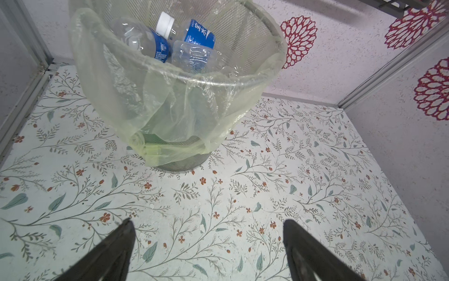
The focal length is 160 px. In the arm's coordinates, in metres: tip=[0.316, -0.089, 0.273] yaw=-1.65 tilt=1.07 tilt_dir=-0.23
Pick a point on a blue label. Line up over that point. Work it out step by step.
Blue label: pixel (198, 36)
Where the gripper would land: (179, 242)
Offset right in the picture ≈ -0.016 m, after correcting for the viewing angle (in raw pixels, the point is right of the landing spot)
Offset up in the picture ≈ 0.256 m
Picture right, in the arm's axes = (cos(yaw), sin(yaw)) = (cos(-1.65), sin(-1.65)) = (-0.079, -0.997)
Picture up, in the arm's axes = (-sin(yaw), cos(yaw)) = (0.997, -0.079)
Move = offset right * picture right + offset up * picture up = -0.016 * (-0.079, -0.997) + 0.256 * (0.997, -0.079) = (0.256, -0.004) m
Goal = tip + move = (0.316, -0.089) + (0.256, -0.004) = (0.572, -0.093) m
Length of the move = sqrt(0.256^2 + (-0.004)^2) = 0.256 m
Already lined up (within 0.02 m)? 0.256 >= 0.02, so no
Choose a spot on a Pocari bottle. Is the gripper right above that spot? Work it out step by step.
Pocari bottle: pixel (133, 32)
Where the gripper would land: (179, 242)
Offset right in the picture ≈ -0.110 m
Offset up in the picture ≈ 0.238 m
Picture right, in the arm's axes = (cos(yaw), sin(yaw)) = (cos(-1.65), sin(-1.65)) = (-0.079, -0.997)
Picture up, in the arm's axes = (-sin(yaw), cos(yaw)) = (0.997, -0.079)
Move = offset right * picture right + offset up * picture up = -0.110 * (-0.079, -0.997) + 0.238 * (0.997, -0.079) = (0.246, 0.091) m
Goal = tip + move = (0.316, -0.089) + (0.246, 0.091) = (0.562, 0.002) m
Length of the move = sqrt(0.246^2 + 0.091^2) = 0.262 m
Lined up (within 0.02 m)? 0.262 >= 0.02, so no
